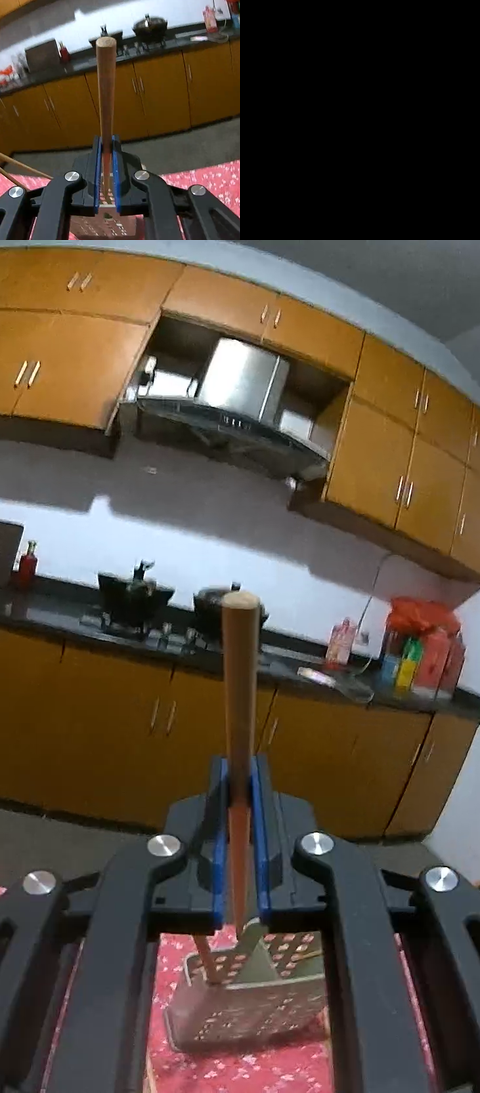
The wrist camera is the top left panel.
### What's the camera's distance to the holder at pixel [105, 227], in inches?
10.5

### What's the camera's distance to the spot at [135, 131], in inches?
60.6

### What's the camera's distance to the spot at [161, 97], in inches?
53.8

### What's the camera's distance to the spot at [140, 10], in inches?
60.4

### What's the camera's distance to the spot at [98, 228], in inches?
10.6

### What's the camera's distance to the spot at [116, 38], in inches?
53.7

